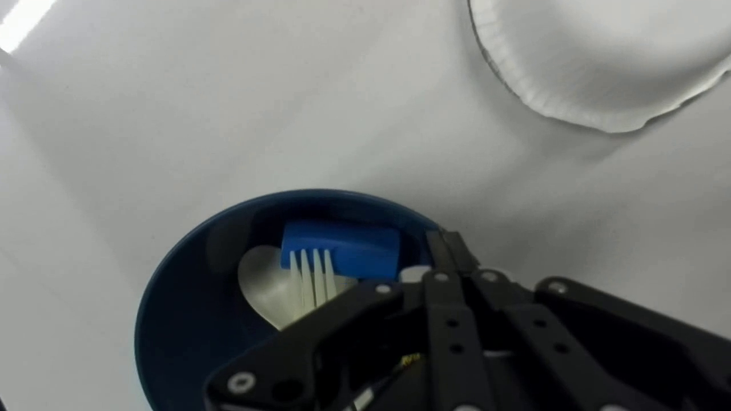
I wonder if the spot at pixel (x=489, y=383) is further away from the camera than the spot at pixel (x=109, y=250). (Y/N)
N
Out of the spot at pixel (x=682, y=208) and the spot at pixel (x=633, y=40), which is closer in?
spot at pixel (x=633, y=40)
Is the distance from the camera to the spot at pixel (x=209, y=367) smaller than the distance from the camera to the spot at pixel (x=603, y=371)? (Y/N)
N
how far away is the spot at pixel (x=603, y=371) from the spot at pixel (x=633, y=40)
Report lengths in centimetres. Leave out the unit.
14.6
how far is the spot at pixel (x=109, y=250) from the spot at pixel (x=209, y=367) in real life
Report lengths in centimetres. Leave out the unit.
9.4
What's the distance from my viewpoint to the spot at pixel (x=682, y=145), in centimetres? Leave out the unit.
22.8
